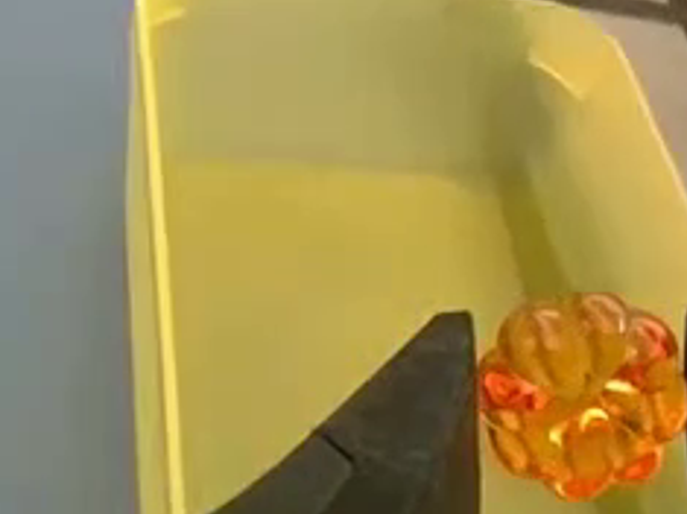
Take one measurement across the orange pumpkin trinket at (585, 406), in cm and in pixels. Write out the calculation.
True size ≈ 2.3 cm
Endpoints: (564, 295), (603, 493)
Size in pixels = √((603 - 564)² + (493 - 295)²) = 202 px
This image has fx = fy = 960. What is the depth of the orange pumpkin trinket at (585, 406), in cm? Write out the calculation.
Depth = focal length · true size / size in pixels = 960 · 2.3 / 202 = 10.9 cm
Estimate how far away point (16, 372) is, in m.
0.210
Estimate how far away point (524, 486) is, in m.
0.242
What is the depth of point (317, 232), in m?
0.266
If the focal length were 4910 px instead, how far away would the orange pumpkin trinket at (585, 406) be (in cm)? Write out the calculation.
Depth = focal length · true size / size in pixels = 4910 · 2.3 / 202 = 55.9 cm
